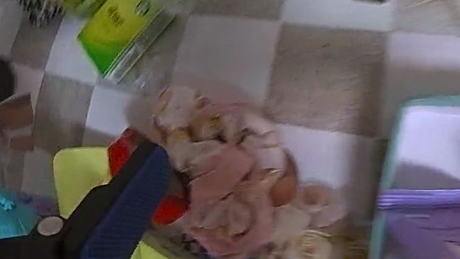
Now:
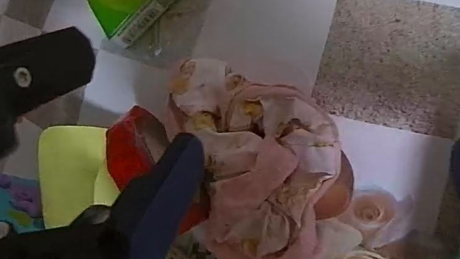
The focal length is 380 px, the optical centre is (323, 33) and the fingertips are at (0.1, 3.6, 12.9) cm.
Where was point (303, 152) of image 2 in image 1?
[256, 154]
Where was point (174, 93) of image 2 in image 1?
[157, 116]
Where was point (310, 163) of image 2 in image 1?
[261, 161]
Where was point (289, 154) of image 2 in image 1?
[243, 156]
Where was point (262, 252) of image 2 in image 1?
[231, 233]
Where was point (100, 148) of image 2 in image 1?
[103, 163]
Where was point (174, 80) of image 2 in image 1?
[156, 105]
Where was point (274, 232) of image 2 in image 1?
[238, 218]
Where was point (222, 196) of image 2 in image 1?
[197, 191]
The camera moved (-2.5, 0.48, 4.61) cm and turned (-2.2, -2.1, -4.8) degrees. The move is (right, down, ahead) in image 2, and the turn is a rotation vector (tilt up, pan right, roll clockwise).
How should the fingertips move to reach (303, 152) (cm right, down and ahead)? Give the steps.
In image 1: (256, 154)
Lens distortion: too large to triangulate
Depth by eye ≈ 14.3 cm
Right of the camera = (x - centre x) × depth / focal length = (303 - 323) × 14.3 / 380 = -0.8 cm
Down from the camera = (y - centre y) × depth / focal length = (152 - 33) × 14.3 / 380 = 4.5 cm
Offset = (right, down, depth) - fingertips = (-0.8, 4.5, 14.3) - (0.1, 3.6, 12.9) = (-0.9, 0.9, 1.4) cm
Would closing now pinch that exact spot? maybe
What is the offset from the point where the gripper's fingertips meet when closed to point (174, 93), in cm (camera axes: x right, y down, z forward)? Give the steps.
In image 1: (157, 116)
Lens distortion: too large to triangulate
Depth by eye ≈ 15.8 cm
Right of the camera ≈ -6.6 cm
Down from the camera ≈ 2.7 cm
Offset = (right, down, depth) - fingertips = (-6.6, 2.7, 15.8) - (0.1, 3.6, 12.9) = (-6.7, -0.9, 2.9) cm
Would closing now pinch that exact spot? no
